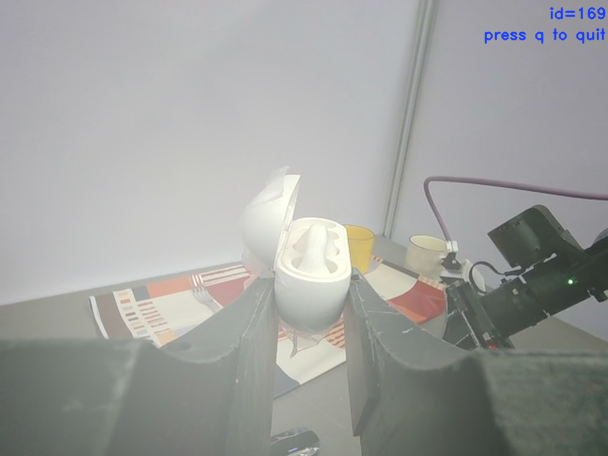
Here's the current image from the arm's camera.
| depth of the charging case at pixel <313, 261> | 0.114 m |
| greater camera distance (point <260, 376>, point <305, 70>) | point <305, 70> |
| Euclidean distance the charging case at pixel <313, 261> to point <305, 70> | 0.747 m |
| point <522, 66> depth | 0.757 m |
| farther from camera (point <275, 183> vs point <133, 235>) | point <133, 235> |
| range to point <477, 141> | 0.852 m |
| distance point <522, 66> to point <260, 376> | 0.889 m |
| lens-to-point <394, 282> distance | 0.750 m |
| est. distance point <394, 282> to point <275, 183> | 0.654 m |
